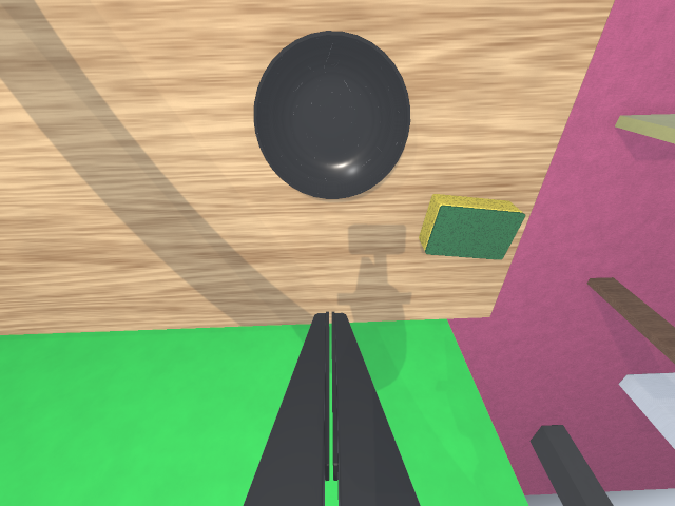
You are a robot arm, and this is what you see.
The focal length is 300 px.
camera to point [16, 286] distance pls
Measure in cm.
45.3
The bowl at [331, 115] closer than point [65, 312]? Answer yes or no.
Yes.
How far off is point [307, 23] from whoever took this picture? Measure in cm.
28.3
